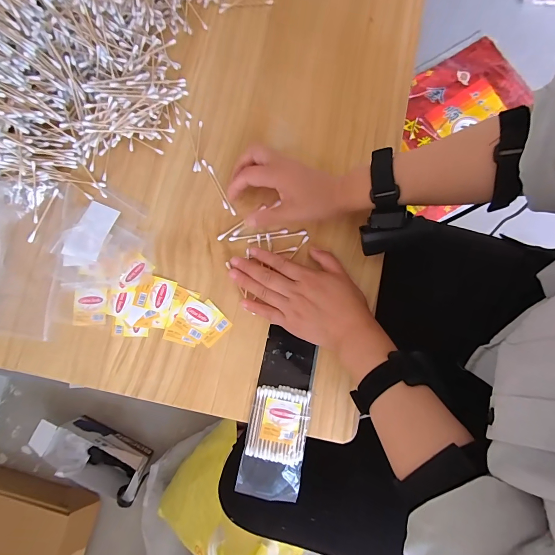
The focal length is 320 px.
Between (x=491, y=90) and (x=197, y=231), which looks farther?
(x=491, y=90)

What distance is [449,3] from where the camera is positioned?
3.477 ft

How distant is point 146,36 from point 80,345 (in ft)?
1.296

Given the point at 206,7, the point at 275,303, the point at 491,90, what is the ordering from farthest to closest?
the point at 491,90
the point at 206,7
the point at 275,303

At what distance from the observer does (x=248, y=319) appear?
376mm

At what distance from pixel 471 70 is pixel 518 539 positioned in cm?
127.3

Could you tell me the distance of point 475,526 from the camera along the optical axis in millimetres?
200

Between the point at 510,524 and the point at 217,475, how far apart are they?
509 millimetres

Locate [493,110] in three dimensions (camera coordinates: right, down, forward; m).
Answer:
(0.684, -0.529, 1.019)

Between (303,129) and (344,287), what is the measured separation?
0.225 meters

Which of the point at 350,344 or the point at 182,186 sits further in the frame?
the point at 182,186

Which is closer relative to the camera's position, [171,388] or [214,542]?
[171,388]

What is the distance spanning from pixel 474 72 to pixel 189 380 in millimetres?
1266

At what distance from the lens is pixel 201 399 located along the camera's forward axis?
0.358m

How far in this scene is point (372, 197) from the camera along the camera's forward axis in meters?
0.331

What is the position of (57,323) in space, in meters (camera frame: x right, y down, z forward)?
(-0.256, 0.053, 0.376)

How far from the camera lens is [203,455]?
2.266 ft

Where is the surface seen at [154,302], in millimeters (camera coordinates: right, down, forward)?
(-144, 29, 375)

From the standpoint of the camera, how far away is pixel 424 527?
0.214 m

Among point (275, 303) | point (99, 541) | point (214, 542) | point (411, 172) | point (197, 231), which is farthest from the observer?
point (99, 541)

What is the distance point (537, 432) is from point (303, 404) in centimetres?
21.0

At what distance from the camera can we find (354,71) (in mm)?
438

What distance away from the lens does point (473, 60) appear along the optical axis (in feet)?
3.410
